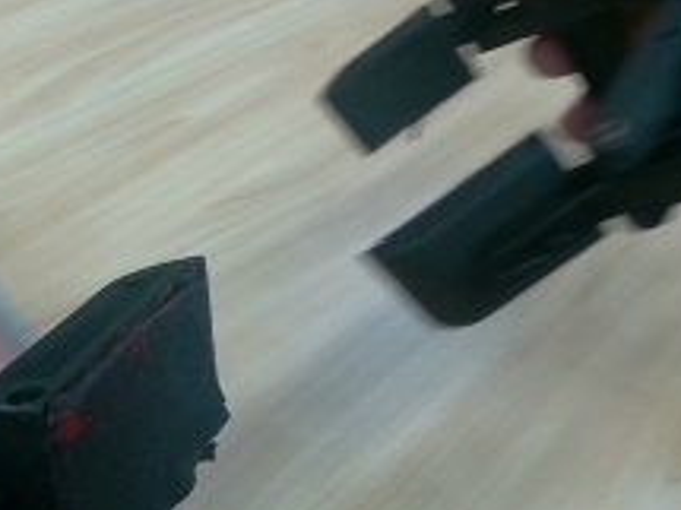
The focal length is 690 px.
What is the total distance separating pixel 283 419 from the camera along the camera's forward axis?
262mm

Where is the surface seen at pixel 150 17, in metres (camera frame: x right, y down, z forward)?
(-0.107, -0.136, 0.417)

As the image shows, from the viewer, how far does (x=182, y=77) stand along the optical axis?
1.259ft

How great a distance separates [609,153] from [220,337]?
0.205 metres

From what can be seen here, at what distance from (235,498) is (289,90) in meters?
0.221

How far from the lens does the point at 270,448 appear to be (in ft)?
0.837

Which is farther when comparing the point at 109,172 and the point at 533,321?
the point at 109,172

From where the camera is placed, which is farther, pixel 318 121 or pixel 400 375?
pixel 318 121

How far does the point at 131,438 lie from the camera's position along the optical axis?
0.078m

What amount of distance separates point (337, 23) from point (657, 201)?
0.339 m

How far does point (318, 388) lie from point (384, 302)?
0.049m

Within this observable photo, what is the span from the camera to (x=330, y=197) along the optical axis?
332mm

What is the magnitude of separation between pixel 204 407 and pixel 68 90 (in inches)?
12.72

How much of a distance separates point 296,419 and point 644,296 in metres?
0.164

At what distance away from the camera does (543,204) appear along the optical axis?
0.118 m

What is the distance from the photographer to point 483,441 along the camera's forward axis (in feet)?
0.839

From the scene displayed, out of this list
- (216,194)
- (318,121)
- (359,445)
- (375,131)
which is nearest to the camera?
(375,131)

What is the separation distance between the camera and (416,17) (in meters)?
0.188

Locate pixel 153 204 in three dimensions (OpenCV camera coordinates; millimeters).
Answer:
(-83, -23, 328)

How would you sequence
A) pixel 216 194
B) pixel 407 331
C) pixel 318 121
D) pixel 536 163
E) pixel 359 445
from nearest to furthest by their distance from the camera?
pixel 536 163 → pixel 359 445 → pixel 407 331 → pixel 216 194 → pixel 318 121

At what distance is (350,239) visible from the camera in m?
0.316

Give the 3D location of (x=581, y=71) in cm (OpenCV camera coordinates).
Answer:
(6.7, -5.1, 18.5)

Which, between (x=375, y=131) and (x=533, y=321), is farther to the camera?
(x=533, y=321)
